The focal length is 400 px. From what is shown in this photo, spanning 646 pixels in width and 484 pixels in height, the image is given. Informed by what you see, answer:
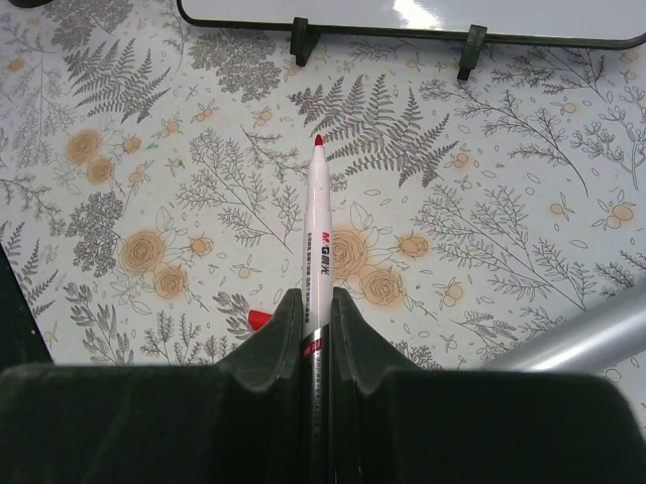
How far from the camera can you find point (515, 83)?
0.327 metres

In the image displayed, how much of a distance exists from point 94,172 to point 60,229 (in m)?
0.062

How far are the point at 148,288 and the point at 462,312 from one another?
246 mm

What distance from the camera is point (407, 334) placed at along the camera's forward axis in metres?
0.276

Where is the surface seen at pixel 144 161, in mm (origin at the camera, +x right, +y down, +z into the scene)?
(-168, -80, 372)

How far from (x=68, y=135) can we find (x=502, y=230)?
0.422 m

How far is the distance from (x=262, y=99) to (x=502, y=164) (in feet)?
0.718

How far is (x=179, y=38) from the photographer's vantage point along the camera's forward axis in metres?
0.421

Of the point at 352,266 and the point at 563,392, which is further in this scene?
the point at 352,266

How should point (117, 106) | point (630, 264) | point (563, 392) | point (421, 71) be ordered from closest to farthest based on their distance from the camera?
point (563, 392) < point (630, 264) < point (421, 71) < point (117, 106)

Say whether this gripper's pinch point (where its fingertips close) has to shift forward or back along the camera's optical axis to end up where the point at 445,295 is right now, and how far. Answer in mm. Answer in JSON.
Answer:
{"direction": "forward", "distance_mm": 130}

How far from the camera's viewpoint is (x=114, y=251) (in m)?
0.345

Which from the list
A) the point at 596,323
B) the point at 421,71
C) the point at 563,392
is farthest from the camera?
the point at 421,71

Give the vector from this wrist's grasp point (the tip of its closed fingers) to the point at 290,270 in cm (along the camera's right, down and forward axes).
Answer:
(-2.4, 0.0, 15.9)

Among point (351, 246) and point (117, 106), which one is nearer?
point (351, 246)

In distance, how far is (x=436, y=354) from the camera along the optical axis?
0.879ft

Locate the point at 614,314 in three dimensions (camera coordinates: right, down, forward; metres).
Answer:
(0.172, 0.040, 0.231)

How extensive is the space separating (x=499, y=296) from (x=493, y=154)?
0.371 feet

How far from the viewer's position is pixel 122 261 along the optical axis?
0.339 meters

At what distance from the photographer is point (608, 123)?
0.300 meters

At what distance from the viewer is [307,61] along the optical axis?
1.234 feet

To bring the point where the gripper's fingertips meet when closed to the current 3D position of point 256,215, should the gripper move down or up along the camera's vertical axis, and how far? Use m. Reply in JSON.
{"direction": "up", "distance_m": 0.045}

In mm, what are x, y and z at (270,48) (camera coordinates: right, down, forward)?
(-53, -196, 391)

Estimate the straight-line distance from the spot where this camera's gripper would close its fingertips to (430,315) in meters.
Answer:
0.152

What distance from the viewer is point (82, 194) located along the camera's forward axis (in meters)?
0.374

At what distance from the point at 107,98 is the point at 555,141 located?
0.426 metres
